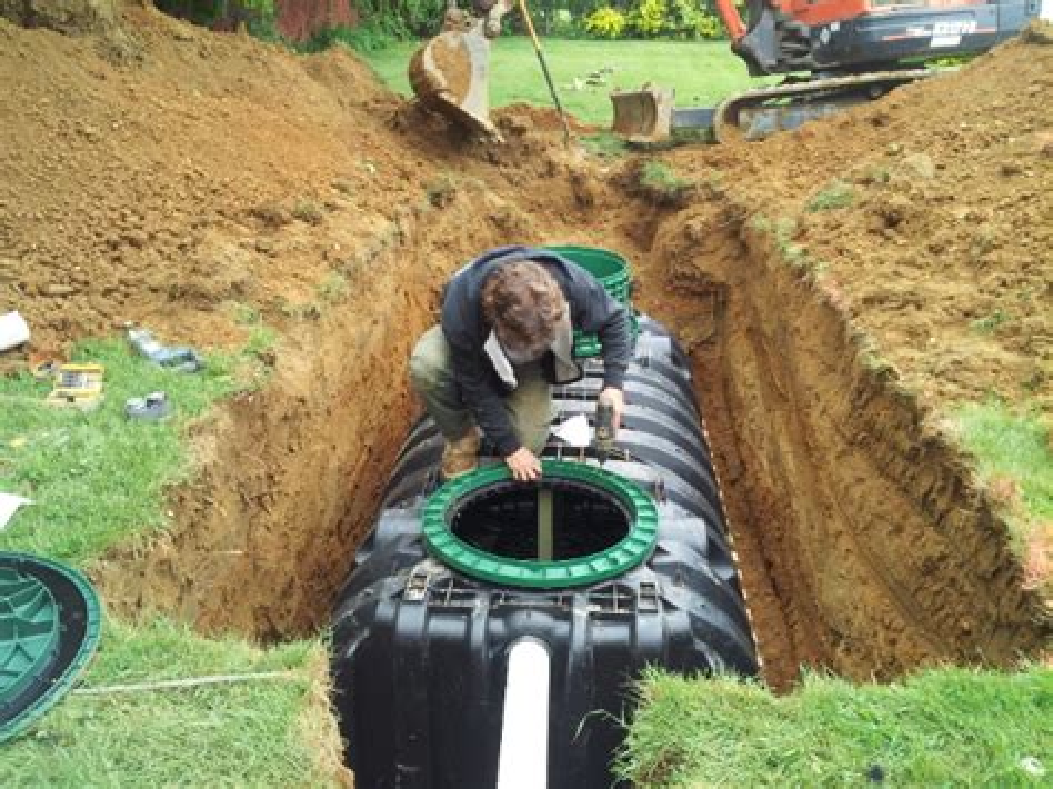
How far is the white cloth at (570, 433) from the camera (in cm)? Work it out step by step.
Edges: (551, 431), (593, 431)
Real size ≈ 23.1 cm
Size in pixels = 593 - 551 = 42 px
Focal length ≈ 930 px
Depth = focal length × real size / size in pixels = 930 × 23.1 / 42 = 511.5 cm
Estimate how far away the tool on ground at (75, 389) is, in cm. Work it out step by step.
Edges: (46, 396), (102, 395)
Real size ≈ 31.3 cm
Size in pixels = √((102 - 46)² + (396 - 395)²) = 56 px
Depth = focal length × real size / size in pixels = 930 × 31.3 / 56 = 519.8 cm
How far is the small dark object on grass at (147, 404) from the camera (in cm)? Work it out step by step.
Edges: (126, 414), (169, 402)
Real size ≈ 23.8 cm
Size in pixels = √((169 - 126)² + (414 - 402)²) = 45 px
Depth = focal length × real size / size in pixels = 930 × 23.8 / 45 = 491.9 cm
